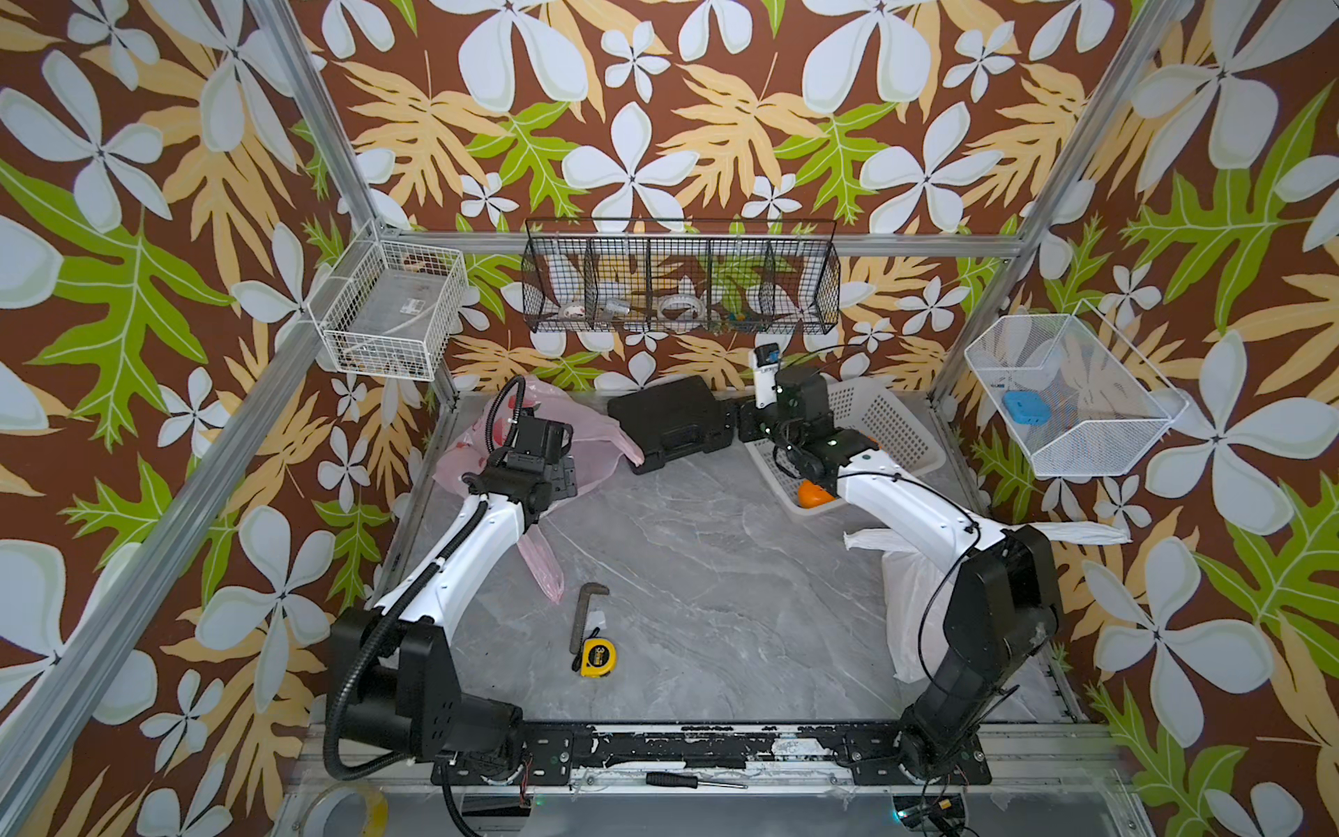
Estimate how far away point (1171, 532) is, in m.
0.671
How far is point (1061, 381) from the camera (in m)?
0.873
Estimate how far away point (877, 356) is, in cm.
117.9
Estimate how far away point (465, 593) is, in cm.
50.0
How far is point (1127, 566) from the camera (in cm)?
74.3
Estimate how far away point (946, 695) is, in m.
0.590
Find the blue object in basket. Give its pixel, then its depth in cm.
(1026, 407), 84.2 cm
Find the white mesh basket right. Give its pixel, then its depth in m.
(1076, 402), 0.834 m
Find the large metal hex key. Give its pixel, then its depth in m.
(586, 590), 0.914 m
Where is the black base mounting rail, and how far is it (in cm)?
(873, 752), 75.8 cm
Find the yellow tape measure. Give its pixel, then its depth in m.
(599, 659), 0.823 m
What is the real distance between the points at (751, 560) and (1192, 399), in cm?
65.7
